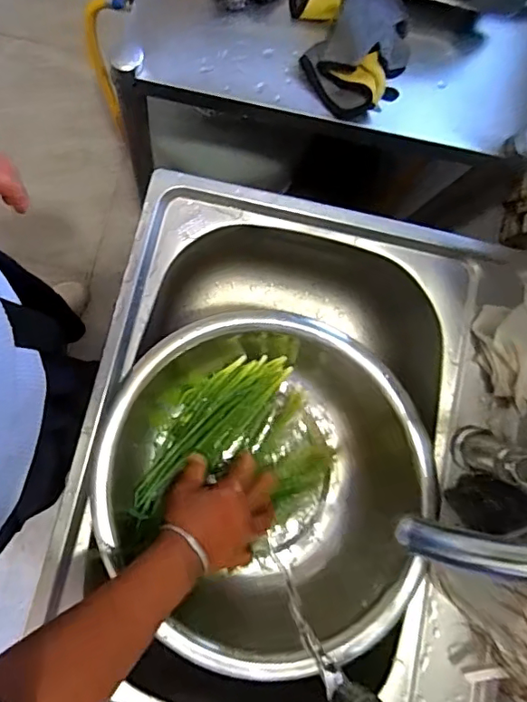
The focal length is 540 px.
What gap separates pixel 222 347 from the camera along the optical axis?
0.638m

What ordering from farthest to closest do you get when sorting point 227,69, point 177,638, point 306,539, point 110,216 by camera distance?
1. point 110,216
2. point 306,539
3. point 227,69
4. point 177,638

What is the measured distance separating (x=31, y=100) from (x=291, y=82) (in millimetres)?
1003

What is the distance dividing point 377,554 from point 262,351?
24.5cm

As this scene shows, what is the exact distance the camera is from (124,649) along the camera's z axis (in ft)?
1.375

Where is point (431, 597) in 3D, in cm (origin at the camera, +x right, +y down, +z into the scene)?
(14.9, 22.4, 58.3)

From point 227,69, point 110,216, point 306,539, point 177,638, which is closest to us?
point 177,638

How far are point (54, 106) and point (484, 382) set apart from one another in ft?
3.978

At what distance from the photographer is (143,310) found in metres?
0.564

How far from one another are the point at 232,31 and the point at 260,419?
45.2 centimetres

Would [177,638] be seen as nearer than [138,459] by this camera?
Yes

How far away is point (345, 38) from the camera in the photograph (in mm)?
563

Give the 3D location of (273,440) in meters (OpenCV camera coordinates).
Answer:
(0.005, 0.098, 0.658)

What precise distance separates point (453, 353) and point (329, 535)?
0.240 meters

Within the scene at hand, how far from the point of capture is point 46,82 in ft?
4.196

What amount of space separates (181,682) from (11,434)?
16.23 inches

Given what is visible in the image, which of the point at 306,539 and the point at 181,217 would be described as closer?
the point at 181,217

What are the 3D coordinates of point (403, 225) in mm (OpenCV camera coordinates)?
(143, -137, 595)

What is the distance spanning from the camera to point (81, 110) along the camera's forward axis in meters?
1.272

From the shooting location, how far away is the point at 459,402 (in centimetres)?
59.8

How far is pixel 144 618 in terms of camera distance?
0.442 m

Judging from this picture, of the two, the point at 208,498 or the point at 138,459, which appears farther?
the point at 138,459

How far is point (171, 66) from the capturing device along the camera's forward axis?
57.2cm
